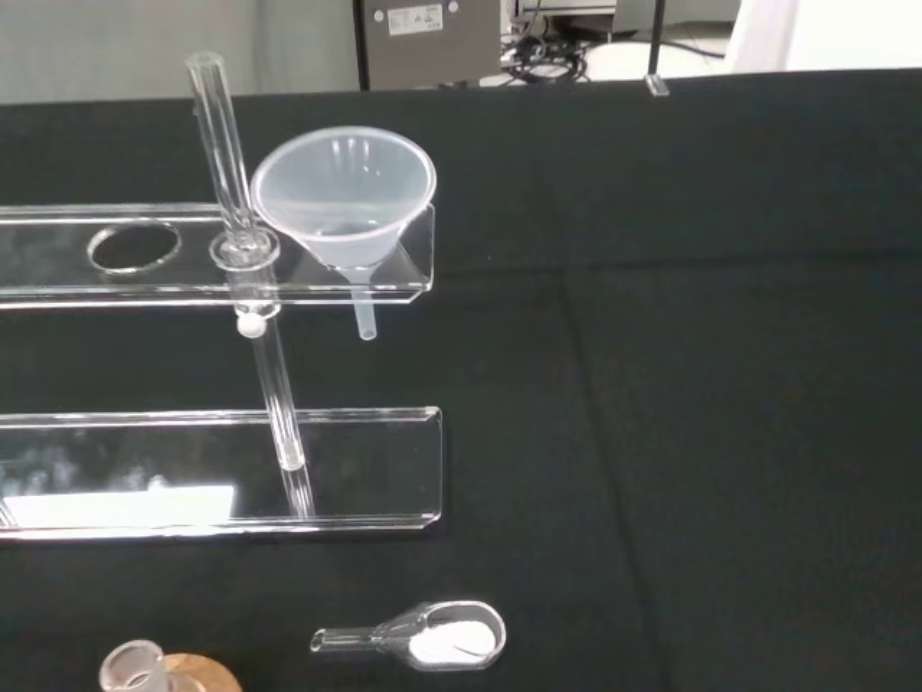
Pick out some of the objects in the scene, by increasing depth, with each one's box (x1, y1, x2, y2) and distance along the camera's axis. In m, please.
1. glass tube: [186, 52, 256, 249]; 0.402 m
2. clear plastic funnel: [252, 127, 437, 339]; 0.459 m
3. clear scoop: [311, 601, 506, 672]; 0.486 m
4. glass tube: [254, 317, 305, 471]; 0.504 m
5. clear acrylic rack: [0, 53, 442, 541]; 0.572 m
6. gray metal box: [360, 0, 500, 89]; 1.739 m
7. black cable: [504, 36, 592, 85]; 2.303 m

